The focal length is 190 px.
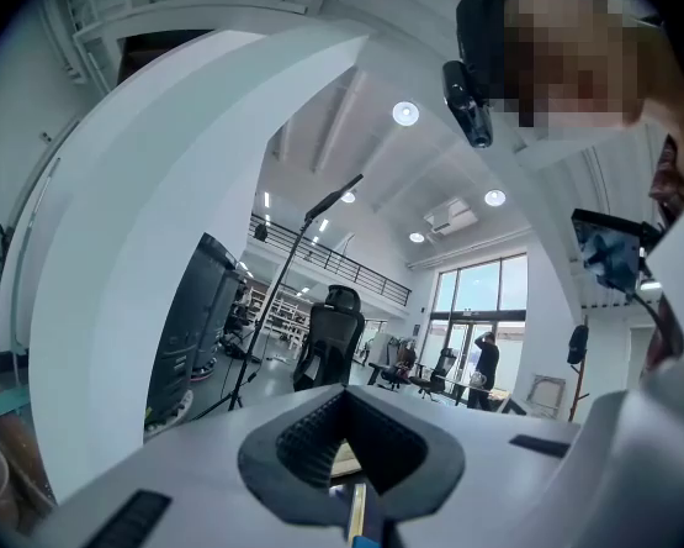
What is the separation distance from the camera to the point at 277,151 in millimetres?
5703

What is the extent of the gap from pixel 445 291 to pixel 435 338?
1685mm

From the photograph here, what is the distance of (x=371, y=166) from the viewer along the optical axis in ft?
16.967

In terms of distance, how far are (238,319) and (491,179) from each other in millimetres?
6441

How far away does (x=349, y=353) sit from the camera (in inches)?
44.70

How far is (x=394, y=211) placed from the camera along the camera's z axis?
6291 mm

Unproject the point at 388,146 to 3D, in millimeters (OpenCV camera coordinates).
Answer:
(1238, -3457, 4471)

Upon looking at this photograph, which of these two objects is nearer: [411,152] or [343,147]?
[411,152]

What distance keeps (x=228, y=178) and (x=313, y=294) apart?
231.58 inches

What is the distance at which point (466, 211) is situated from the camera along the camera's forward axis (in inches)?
185.56

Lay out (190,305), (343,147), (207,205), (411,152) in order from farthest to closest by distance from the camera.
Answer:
(343,147)
(411,152)
(190,305)
(207,205)

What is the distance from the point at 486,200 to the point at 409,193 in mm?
2254

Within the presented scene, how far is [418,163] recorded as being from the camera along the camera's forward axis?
14.927ft

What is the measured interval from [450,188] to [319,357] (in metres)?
5.661

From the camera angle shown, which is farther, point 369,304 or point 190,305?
point 369,304

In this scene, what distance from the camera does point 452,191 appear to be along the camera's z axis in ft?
15.558

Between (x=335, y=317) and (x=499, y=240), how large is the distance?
5490 mm

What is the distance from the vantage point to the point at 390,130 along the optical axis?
4.199 meters

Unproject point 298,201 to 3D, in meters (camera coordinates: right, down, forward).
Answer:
(-1.494, -2.530, 6.258)

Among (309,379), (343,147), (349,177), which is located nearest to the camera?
(309,379)

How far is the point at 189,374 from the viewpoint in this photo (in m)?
0.816

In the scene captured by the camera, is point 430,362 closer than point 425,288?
Yes

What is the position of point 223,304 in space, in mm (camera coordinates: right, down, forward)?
(-1037, 250, 1459)
